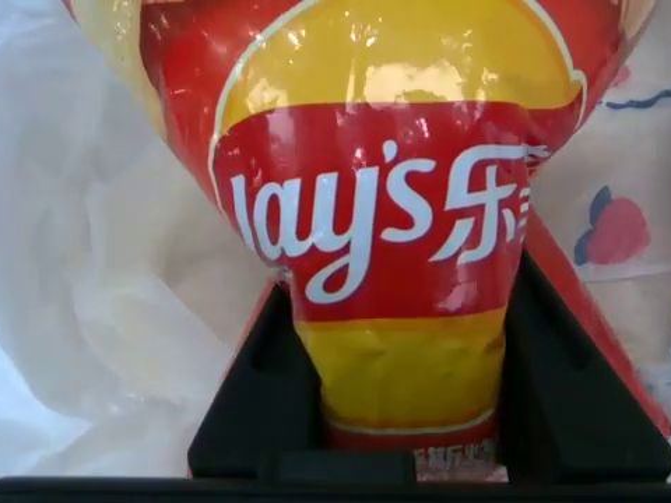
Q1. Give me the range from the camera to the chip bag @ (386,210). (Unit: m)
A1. 0.065

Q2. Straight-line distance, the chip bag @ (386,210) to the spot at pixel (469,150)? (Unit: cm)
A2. 1.4

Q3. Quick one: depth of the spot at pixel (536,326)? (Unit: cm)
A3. 8.3

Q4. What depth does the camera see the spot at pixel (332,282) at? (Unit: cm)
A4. 7.0

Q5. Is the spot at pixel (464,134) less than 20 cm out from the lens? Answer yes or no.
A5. Yes

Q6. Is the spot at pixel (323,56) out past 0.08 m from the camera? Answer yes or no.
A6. No

